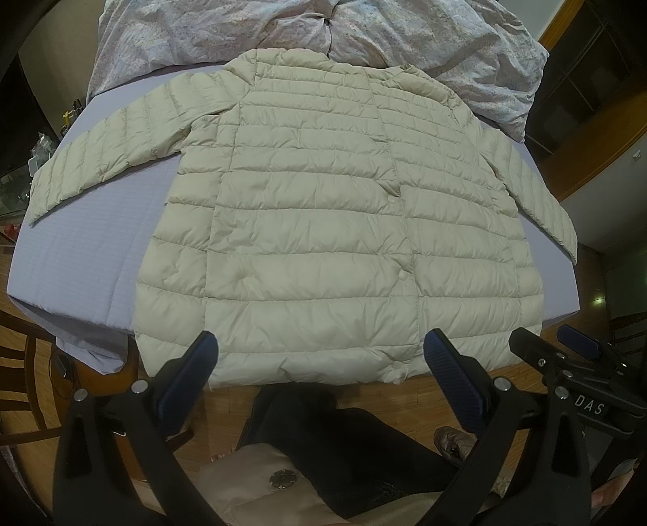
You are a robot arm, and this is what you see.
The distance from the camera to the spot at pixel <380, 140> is 293 mm.
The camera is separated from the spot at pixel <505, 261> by 270 mm.
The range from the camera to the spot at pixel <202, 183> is 224 mm.
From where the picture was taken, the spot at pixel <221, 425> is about 709 mm away.
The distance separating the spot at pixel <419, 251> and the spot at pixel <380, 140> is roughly 159 mm.
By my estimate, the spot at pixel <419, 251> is 247 mm from the camera.
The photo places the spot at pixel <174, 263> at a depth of 191 mm.
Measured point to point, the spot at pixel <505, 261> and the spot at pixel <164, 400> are 367 mm apart.
